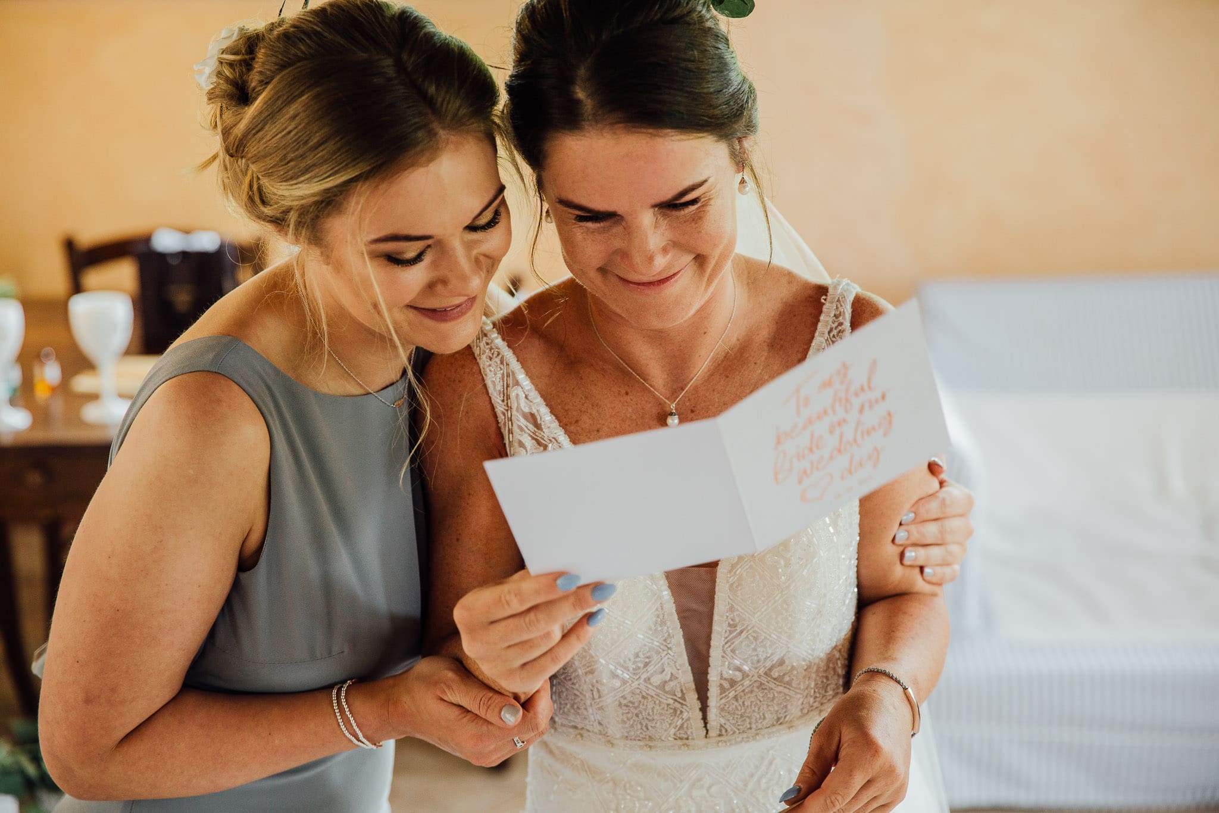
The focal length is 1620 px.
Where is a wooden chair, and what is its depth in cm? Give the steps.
Position in the image: (168, 280)
Edges: (71, 276), (256, 271)
Apparent size = sqrt((256 - 71)^2 + (276 - 271)^2) = 185 px
Real size ≈ 29.3 cm
Distance = focal length * real size / apparent size = 1620 * 29.3 / 185 = 256.6 cm
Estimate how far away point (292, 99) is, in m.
1.019
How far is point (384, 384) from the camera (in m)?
1.159
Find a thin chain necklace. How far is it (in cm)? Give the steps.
Position in the image: (655, 391)
Edges: (623, 367), (722, 345)
Apparent size = sqrt((722 - 623)^2 + (367 - 345)^2) = 101 px
Real size ≈ 7.7 cm
Distance = focal length * real size / apparent size = 1620 * 7.7 / 101 = 123.5 cm
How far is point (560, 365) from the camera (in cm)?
125.0
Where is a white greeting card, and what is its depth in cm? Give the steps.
Position in the image: (733, 463)
Edges: (517, 544), (934, 390)
Apparent size = sqrt((934 - 517)^2 + (544 - 390)^2) = 445 px
Real size ≈ 26.1 cm
Distance = focal length * real size / apparent size = 1620 * 26.1 / 445 = 95.0 cm
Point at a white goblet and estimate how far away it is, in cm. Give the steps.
Position in the image: (103, 346)
Edges: (99, 292), (108, 424)
Apparent size = sqrt((108 - 99)^2 + (424 - 292)^2) = 132 px
Real size ≈ 16.1 cm
Distance = focal length * real size / apparent size = 1620 * 16.1 / 132 = 197.6 cm
